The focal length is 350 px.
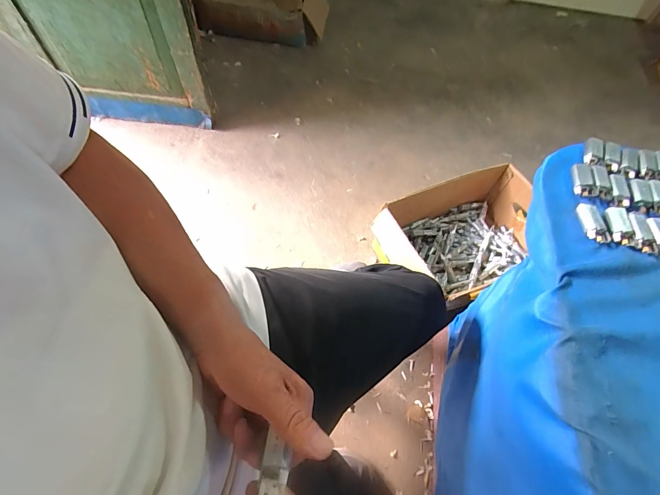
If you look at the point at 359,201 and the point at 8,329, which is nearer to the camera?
the point at 8,329

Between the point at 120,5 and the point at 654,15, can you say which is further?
the point at 654,15

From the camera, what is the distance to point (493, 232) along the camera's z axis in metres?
1.087

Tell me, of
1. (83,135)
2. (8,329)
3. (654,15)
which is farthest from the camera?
(654,15)

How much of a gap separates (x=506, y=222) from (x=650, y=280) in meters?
0.780

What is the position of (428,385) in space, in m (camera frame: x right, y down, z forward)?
(0.254, 0.357, 0.912)

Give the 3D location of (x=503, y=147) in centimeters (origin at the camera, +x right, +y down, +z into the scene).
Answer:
(63.9, -36.8, 130.3)

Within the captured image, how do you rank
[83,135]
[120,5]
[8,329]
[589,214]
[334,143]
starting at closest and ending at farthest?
[8,329], [83,135], [589,214], [120,5], [334,143]

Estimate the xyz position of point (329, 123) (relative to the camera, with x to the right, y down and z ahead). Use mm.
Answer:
(-3, -476, 1353)

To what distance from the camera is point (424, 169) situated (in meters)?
1.253

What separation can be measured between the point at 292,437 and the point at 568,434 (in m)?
0.237

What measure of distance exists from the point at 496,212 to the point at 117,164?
1063 millimetres

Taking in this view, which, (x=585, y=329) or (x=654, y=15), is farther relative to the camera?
(x=654, y=15)

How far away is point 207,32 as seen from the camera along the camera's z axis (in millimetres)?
1553

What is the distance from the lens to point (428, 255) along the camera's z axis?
1.044 metres

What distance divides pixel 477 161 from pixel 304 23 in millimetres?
971

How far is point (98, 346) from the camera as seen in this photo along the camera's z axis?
0.228 m

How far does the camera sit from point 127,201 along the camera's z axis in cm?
30.1

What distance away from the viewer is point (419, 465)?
81.4cm

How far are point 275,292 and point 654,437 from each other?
14.54 inches

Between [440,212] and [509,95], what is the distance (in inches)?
26.31

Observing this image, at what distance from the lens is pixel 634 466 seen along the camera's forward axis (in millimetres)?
274

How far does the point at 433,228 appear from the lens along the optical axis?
109.3 cm
